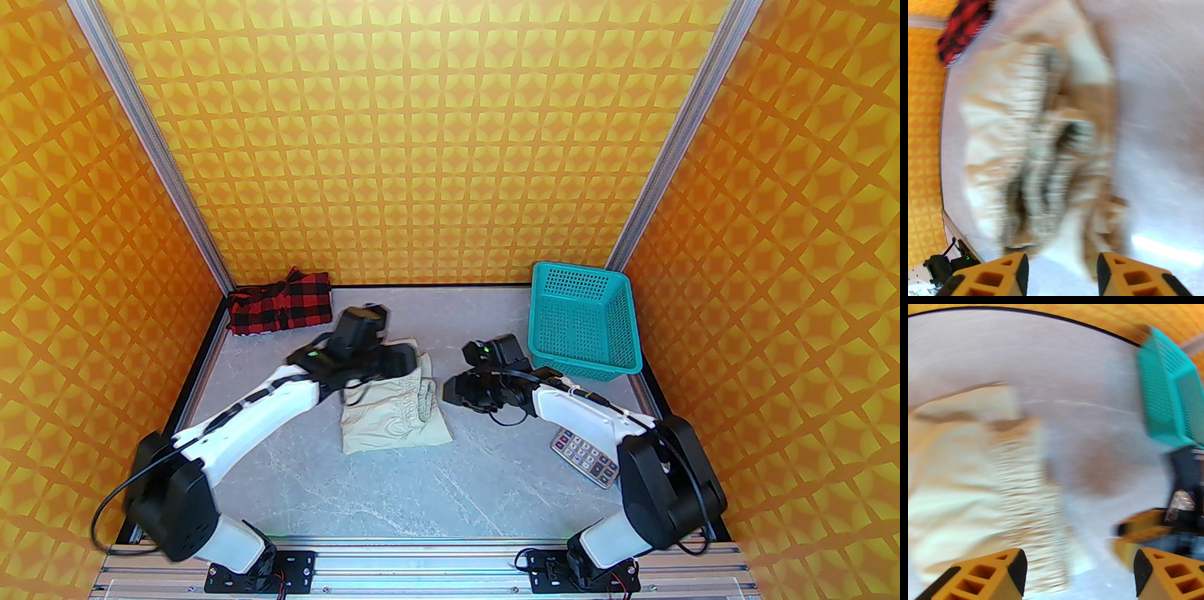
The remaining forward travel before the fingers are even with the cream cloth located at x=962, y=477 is 125 mm.
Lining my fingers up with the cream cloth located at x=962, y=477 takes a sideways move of 134 mm to the left.
